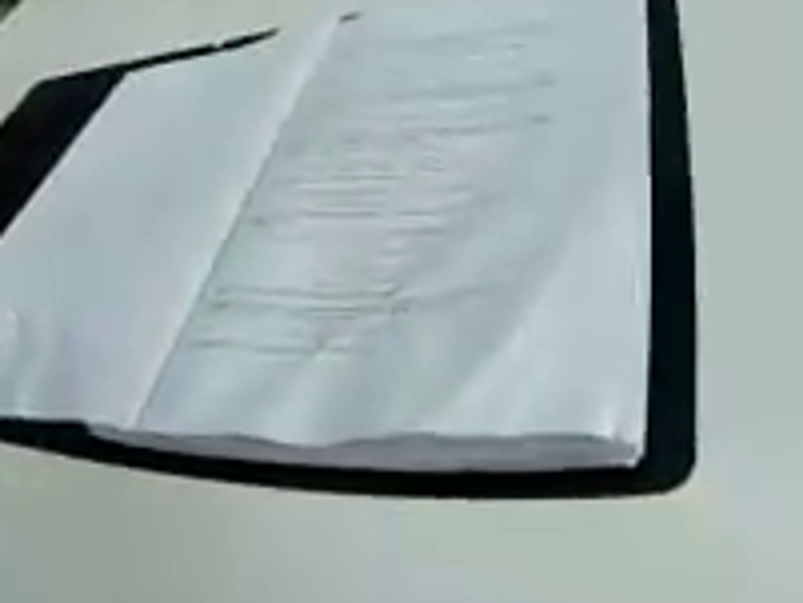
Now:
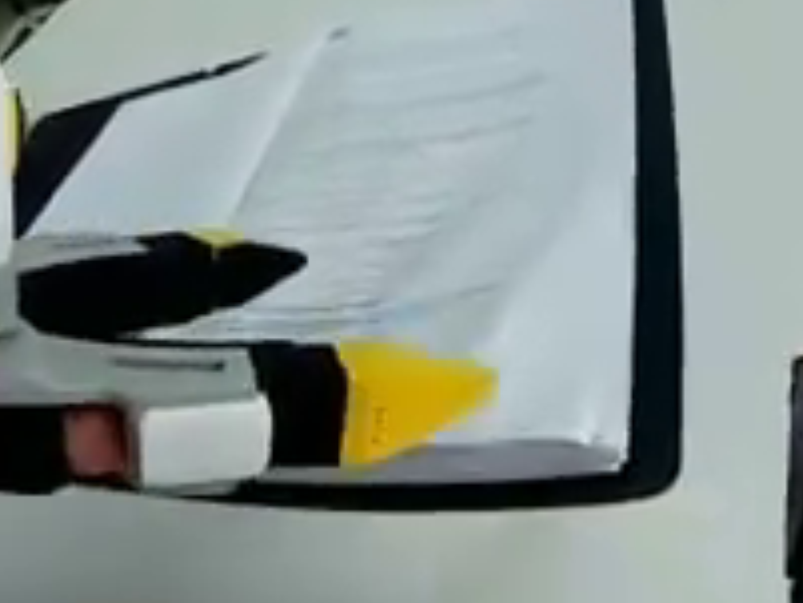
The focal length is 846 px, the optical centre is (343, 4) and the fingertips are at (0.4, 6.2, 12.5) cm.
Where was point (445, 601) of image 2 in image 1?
[458, 585]
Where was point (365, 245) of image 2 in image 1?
[383, 233]
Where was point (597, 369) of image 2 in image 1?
[613, 365]
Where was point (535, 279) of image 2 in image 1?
[553, 275]
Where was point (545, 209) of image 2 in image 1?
[561, 206]
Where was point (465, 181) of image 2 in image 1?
[482, 175]
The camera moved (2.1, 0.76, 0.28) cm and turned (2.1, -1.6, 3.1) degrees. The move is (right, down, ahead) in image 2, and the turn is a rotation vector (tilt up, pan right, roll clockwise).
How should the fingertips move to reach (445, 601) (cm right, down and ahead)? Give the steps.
Same point in image 1: (458, 585)
Lens distortion: too large to triangulate
Estimated depth ≈ 18.6 cm
Right of the camera ≈ 2.8 cm
Down from the camera ≈ 16.2 cm
Offset = (right, down, depth) - fingertips = (2.8, 16.2, 18.6) - (0.4, 6.2, 12.5) = (2.4, 10.0, 6.1) cm
Is that point where the fingertips would close? no
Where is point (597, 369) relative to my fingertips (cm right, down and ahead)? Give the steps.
Same point in image 1: (613, 365)
Lens distortion: too large to triangulate
Estimated depth ≈ 22.3 cm
Right of the camera ≈ 7.4 cm
Down from the camera ≈ 10.7 cm
Offset = (right, down, depth) - fingertips = (7.4, 10.7, 22.3) - (0.4, 6.2, 12.5) = (7.0, 4.5, 9.8) cm
Is that point where the fingertips would close? no
